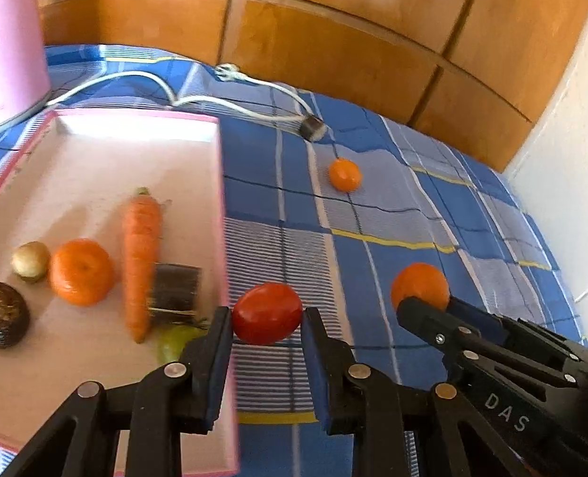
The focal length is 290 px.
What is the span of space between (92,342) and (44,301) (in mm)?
46

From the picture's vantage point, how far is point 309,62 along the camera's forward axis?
427mm

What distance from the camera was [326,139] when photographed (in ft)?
1.190

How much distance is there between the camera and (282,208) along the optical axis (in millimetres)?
259

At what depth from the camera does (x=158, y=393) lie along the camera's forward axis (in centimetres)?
6.3

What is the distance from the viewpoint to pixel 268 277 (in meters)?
0.205

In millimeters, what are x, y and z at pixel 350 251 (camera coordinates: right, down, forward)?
(49, 11, 249)

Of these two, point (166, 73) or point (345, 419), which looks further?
point (166, 73)

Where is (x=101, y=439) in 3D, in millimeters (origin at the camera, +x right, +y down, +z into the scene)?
(-48, 52, 49)

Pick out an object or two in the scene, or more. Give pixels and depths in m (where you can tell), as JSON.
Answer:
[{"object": "red tomato", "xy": [267, 313], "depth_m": 0.116}, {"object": "pink box", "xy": [216, 176], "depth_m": 0.219}, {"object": "pink electric kettle", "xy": [4, 42]}]

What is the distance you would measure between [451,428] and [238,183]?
9.71 inches

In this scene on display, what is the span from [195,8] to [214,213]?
37.5 cm

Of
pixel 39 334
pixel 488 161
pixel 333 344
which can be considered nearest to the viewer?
pixel 333 344

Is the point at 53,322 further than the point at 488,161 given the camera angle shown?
No

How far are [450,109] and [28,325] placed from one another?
71.3 centimetres

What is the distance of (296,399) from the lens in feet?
0.499

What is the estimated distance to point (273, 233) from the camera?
23.6cm

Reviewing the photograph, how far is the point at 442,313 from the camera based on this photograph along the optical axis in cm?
13.4
